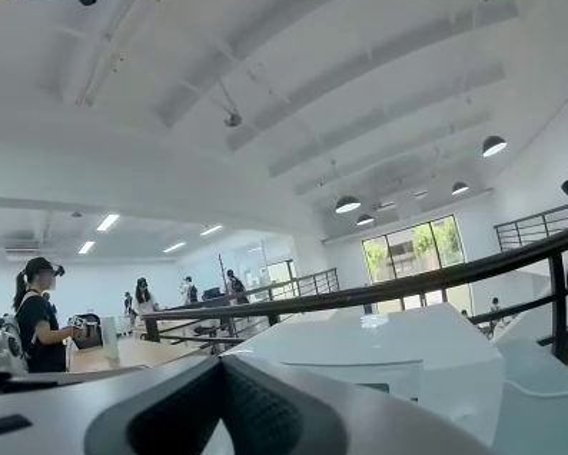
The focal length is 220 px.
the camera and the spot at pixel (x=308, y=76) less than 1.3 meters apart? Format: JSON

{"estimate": false}

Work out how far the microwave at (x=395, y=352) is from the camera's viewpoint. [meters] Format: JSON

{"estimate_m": 0.27}

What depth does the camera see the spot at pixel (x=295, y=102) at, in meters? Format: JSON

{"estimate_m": 3.30}

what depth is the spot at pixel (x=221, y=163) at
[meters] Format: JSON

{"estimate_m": 3.85}

